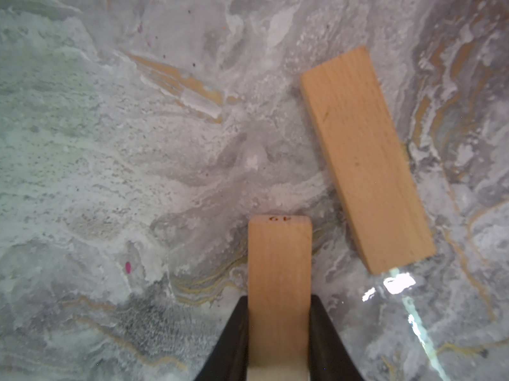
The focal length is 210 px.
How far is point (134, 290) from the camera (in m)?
0.106
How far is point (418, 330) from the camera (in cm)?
9.4
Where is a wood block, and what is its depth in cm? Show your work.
Location: (279, 234)
Endpoints: (248, 297), (310, 298)
Apparent span = sqrt((310 - 248)**2 + (298 - 297)**2) = 62 px
Actual span ~ 2.4 cm
Distance = focal length * actual span / apparent span = 210 * 2.4 / 62 = 8.1 cm
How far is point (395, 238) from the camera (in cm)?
7.8
